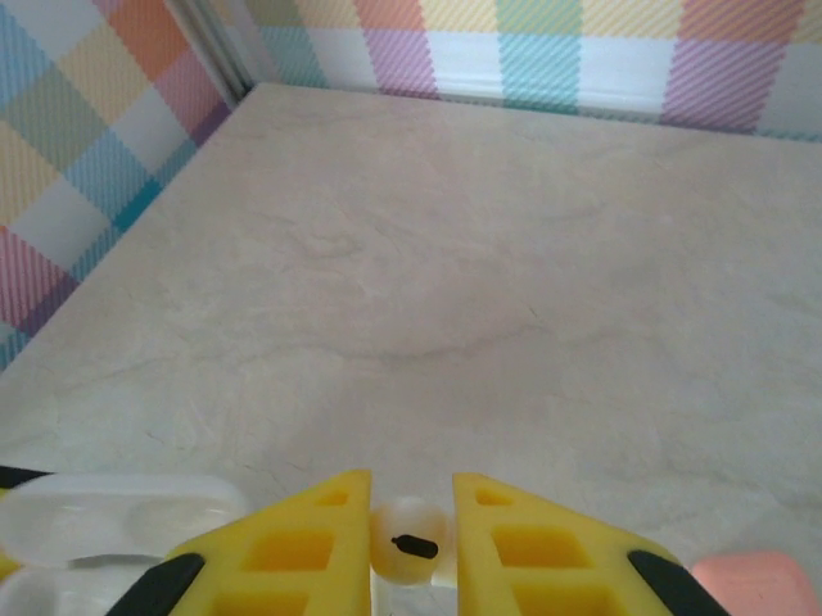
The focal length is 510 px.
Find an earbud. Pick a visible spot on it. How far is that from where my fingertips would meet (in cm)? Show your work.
Where the fingertips would meet: pixel (413, 500), depth: about 9.3 cm
Earbud: pixel (409, 547), depth: about 8.5 cm
Ahead = object depth - fingertip depth = 8.5 - 9.3 = -0.8 cm
Right of the fingertips: about -0.1 cm
Down from the fingertips: about 0.5 cm
Distance = sqrt(ahead^2 + right^2 + down^2) = sqrt((-0.8)^2 + (-0.1)^2 + 0.5^2) = 0.9 cm
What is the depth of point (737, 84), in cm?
47.1
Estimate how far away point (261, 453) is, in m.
0.425
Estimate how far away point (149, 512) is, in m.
0.118
